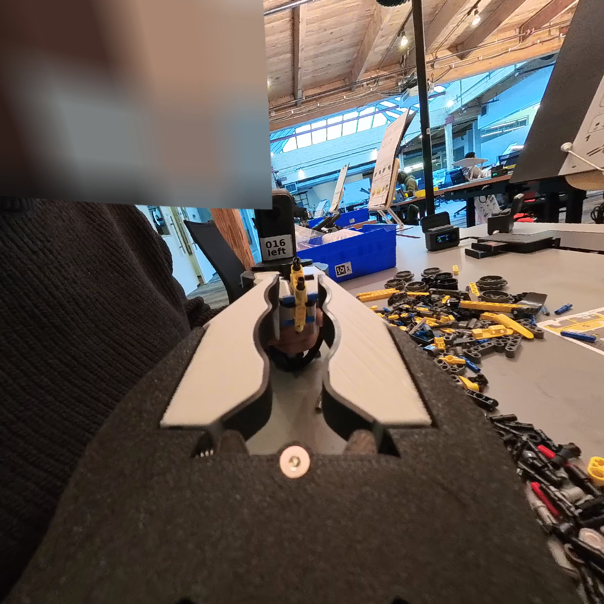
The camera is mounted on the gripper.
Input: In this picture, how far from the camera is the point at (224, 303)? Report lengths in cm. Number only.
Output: 337.3
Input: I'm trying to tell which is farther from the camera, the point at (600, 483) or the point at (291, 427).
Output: point at (291, 427)
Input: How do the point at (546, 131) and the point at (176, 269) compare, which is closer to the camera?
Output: point at (546, 131)
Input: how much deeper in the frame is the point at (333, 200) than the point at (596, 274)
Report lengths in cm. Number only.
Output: 220.2
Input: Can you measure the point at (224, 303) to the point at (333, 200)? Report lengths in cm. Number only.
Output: 188.7
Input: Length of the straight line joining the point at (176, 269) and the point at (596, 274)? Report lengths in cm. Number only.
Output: 510.7
